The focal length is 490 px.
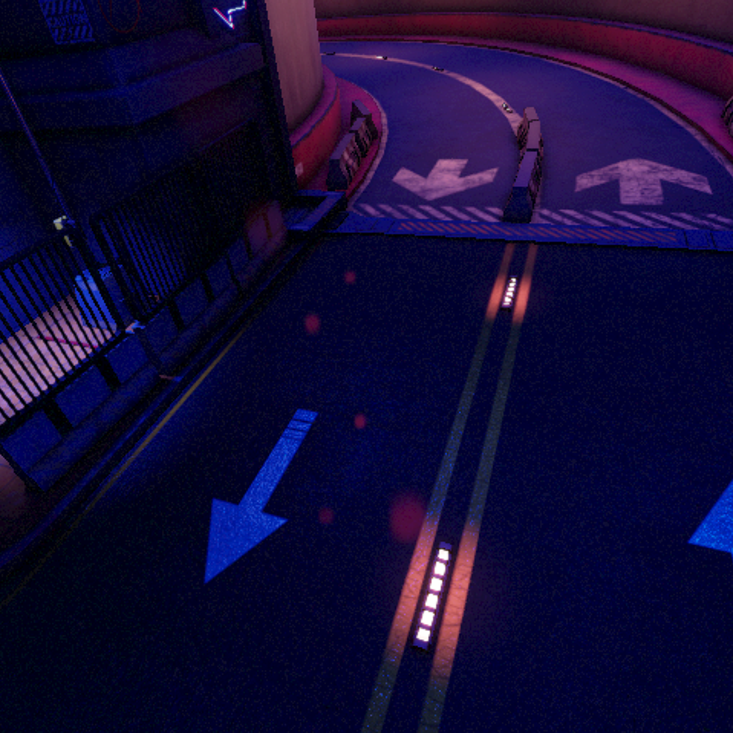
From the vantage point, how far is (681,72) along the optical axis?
19692 mm

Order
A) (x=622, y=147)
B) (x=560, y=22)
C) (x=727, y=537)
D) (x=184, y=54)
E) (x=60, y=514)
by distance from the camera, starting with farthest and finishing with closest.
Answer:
(x=560, y=22) > (x=622, y=147) > (x=184, y=54) > (x=60, y=514) > (x=727, y=537)

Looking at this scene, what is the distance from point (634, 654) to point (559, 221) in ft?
31.7

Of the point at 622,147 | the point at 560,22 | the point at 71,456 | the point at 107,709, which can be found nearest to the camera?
the point at 107,709

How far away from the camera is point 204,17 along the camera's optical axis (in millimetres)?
9574

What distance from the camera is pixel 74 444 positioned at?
22.5 ft

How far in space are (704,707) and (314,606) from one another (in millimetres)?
3650

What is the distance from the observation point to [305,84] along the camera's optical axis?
1624 centimetres

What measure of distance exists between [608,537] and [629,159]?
12.6m

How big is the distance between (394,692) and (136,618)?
294 cm

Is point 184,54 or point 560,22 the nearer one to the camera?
point 184,54

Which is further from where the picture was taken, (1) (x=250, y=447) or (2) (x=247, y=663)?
(1) (x=250, y=447)

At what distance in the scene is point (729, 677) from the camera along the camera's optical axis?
453cm

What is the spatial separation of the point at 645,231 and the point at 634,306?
115 inches

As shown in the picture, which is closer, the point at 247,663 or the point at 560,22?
the point at 247,663

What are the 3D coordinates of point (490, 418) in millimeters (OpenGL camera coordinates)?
(1781, -769, -7216)

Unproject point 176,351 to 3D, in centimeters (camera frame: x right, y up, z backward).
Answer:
(-336, 26, -846)

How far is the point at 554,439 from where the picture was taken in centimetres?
681

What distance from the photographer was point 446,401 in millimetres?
7561

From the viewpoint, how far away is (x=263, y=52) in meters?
11.7

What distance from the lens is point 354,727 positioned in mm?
4390

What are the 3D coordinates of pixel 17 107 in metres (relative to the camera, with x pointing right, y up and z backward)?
(-5.57, 4.11, -7.61)

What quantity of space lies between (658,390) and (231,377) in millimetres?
6702
